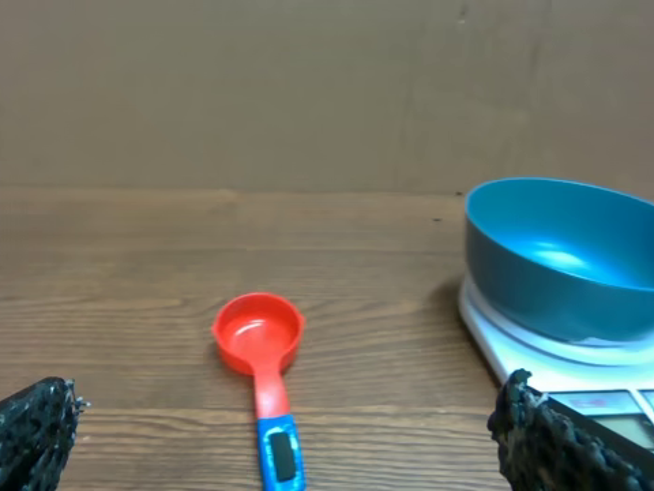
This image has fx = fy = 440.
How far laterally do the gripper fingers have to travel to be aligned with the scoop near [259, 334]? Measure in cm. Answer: 2.4 cm to the left
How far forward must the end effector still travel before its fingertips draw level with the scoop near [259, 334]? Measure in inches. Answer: 8.1 in
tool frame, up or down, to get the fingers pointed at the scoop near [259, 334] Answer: down
